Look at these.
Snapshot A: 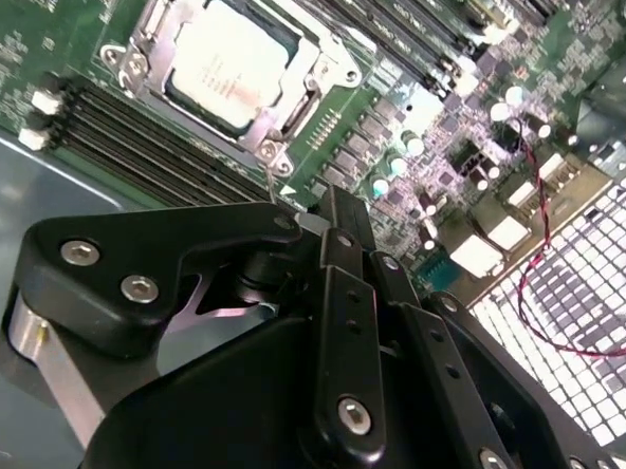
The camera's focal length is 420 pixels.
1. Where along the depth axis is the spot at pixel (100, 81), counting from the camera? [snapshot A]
19.5 cm
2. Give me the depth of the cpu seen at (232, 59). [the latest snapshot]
18.3 cm
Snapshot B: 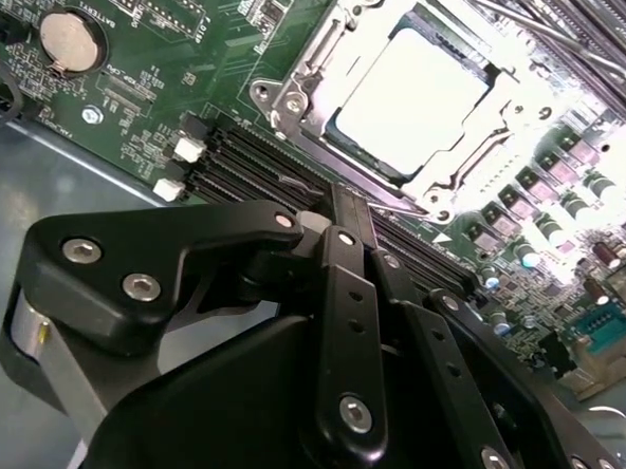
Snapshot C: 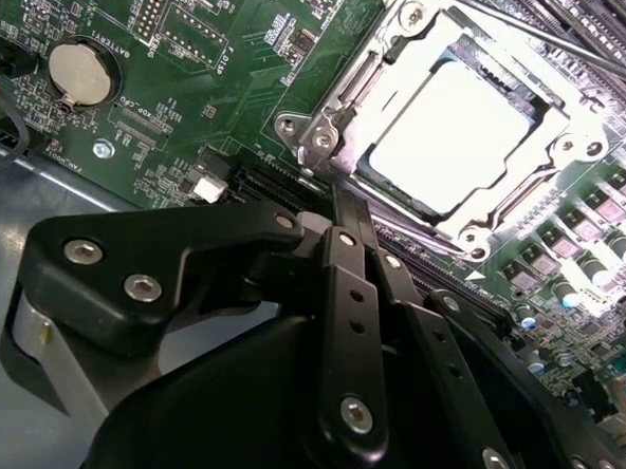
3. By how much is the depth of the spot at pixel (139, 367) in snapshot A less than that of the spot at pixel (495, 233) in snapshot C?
9.8 cm
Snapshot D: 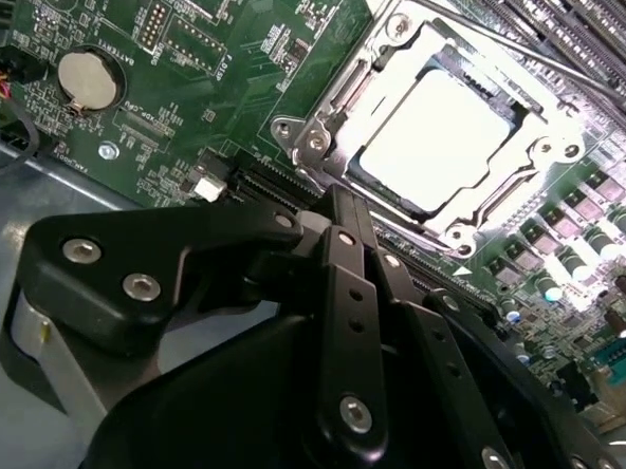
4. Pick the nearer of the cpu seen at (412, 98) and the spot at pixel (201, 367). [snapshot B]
the spot at pixel (201, 367)
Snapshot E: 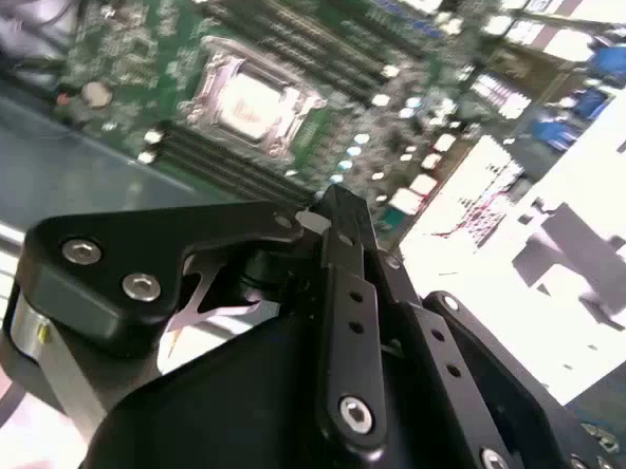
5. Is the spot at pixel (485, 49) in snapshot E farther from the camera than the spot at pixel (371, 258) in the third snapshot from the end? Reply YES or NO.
YES
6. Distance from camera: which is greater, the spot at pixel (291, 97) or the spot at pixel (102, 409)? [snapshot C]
the spot at pixel (291, 97)
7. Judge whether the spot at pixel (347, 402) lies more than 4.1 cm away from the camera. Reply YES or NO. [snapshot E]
YES
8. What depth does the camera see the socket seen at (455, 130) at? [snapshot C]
13.9 cm
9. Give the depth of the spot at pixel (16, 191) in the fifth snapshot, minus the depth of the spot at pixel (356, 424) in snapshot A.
20.6 cm
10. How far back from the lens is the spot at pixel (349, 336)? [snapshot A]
8.1 cm
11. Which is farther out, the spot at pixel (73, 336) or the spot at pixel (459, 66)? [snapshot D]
the spot at pixel (459, 66)
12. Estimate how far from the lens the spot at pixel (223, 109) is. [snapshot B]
16.5 cm
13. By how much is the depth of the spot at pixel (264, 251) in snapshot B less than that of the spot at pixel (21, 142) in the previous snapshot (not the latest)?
4.9 cm
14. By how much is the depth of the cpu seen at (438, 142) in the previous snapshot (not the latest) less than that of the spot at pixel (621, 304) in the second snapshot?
5.9 cm
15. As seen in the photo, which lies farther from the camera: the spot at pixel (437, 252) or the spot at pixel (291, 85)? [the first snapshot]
the spot at pixel (437, 252)
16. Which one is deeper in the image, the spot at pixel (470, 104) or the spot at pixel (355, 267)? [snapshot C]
the spot at pixel (470, 104)
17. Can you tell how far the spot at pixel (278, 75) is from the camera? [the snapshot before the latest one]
14.7 cm
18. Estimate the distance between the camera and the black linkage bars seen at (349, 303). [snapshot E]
9.1 cm
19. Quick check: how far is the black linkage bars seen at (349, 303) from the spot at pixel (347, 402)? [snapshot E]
2.8 cm
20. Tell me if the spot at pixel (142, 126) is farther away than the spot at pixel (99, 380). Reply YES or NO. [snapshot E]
YES
